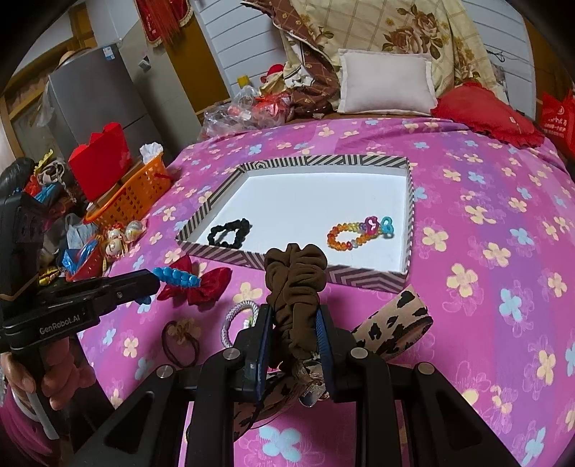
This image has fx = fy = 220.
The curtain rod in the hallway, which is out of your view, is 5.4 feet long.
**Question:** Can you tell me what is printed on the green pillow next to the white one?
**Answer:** There is no green pillow there; the one next to the white pillow is red.

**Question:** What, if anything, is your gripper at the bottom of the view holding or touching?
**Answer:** It appears to be holding a brown scrunchie between its fingers.

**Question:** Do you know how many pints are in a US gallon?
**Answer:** Eight pints

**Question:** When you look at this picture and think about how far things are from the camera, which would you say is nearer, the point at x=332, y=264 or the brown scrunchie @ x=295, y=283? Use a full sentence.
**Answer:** Looking at the point at x=332, y=264 and the brown scrunchie @ x=295, y=283, what sits nearer the lens is the brown scrunchie @ x=295, y=283.

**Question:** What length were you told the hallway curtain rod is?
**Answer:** 5.4 feet

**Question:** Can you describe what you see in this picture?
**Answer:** Black grippers are over a bed with a purple-pink flowered cover, where hair ties and other accessories lie in and around a white tray with a striped rim, with pillows and household clutter behind.

